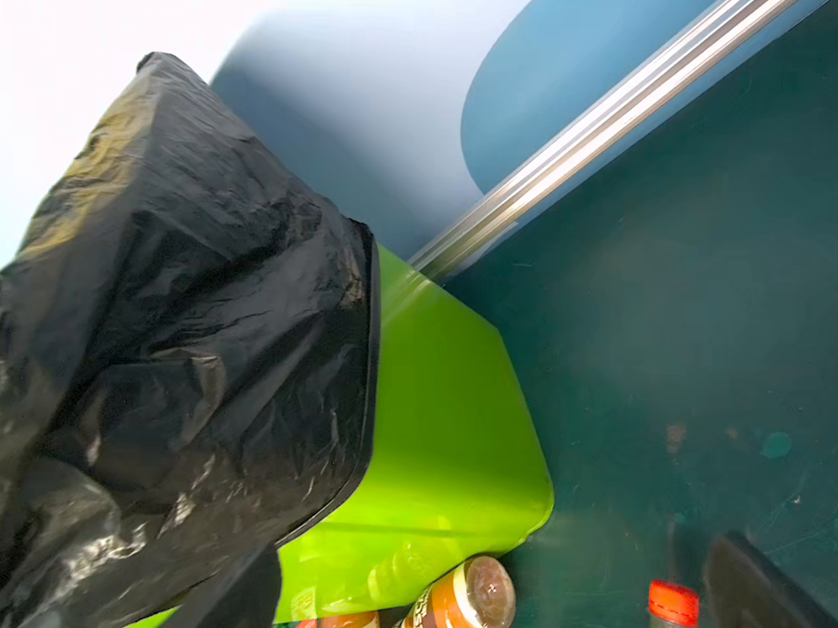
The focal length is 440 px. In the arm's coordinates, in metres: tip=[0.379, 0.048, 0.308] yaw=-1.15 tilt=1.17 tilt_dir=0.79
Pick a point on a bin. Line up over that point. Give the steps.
Bin: at (445, 423)
Going straight down, the gripper lands at: (770, 587)
Error right in the picture ≈ -0.152 m
Error up in the picture ≈ 0.099 m
Picture right, in the arm's axes = (cos(yaw), sin(yaw)) = (cos(-1.15), sin(-1.15)) = (0.408, -0.913)
Picture up, in the arm's axes = (-sin(yaw), cos(yaw)) = (0.913, 0.408)
Move = error right × picture right + error up × picture up = -0.152 × (0.408, -0.913) + 0.099 × (0.913, 0.408) = (0.028, 0.179) m
Target = tip + move = (0.379, 0.048) + (0.028, 0.179) = (0.407, 0.227) m
Length of the move = √(0.028² + 0.179²) = 0.181 m
Lined up before moving (within 0.02 m)? 0.181 ≥ 0.02, so no
